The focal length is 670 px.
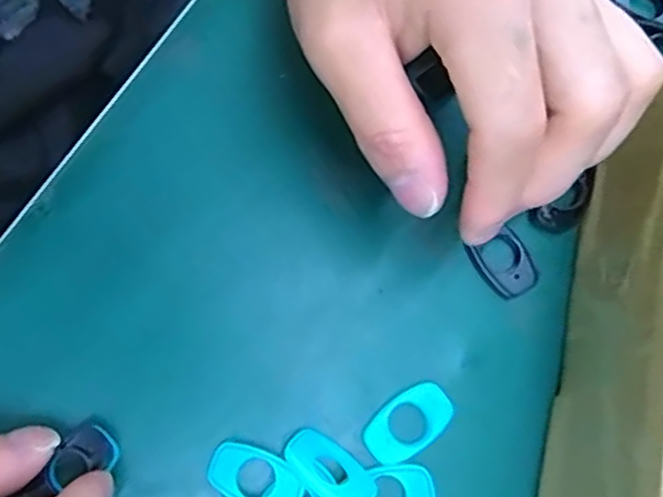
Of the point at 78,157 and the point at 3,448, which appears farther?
the point at 78,157

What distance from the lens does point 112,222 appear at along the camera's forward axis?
0.812ft

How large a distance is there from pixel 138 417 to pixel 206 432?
0.081 feet

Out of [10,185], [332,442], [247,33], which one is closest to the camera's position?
[332,442]

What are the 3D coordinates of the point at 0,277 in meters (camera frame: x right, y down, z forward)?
(-0.120, 0.011, 0.233)

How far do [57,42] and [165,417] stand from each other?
0.191 metres

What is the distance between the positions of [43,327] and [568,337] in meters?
0.187

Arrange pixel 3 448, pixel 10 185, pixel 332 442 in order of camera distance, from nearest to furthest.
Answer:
pixel 3 448 < pixel 332 442 < pixel 10 185

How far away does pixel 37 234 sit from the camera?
0.240m

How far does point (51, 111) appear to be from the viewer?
1.053 feet

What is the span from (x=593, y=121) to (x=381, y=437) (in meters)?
0.123

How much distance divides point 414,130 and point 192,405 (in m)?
0.122

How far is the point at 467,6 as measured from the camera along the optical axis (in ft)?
0.554

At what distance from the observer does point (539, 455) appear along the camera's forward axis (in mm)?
246

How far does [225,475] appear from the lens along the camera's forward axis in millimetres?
226

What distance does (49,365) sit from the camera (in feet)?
0.752

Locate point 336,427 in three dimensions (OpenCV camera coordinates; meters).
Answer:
(0.001, 0.063, 0.236)

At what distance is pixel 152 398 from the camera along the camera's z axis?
23.4cm

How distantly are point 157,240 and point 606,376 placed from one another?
15.9cm

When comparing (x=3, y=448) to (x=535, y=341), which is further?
(x=535, y=341)

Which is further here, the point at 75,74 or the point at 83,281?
the point at 75,74

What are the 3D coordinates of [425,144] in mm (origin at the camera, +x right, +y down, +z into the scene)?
(26, -29, 195)

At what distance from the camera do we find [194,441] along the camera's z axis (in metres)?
0.231
